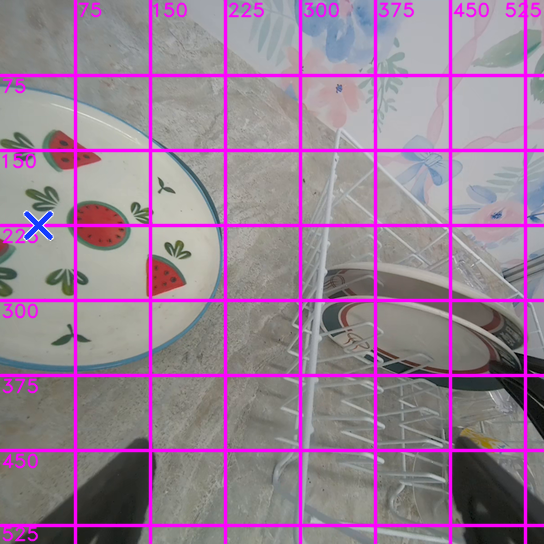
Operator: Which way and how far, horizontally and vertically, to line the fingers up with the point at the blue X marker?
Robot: 6.9 in to the left and 1.1 in up
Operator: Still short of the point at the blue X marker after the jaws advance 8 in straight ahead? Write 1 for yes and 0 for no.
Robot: 0
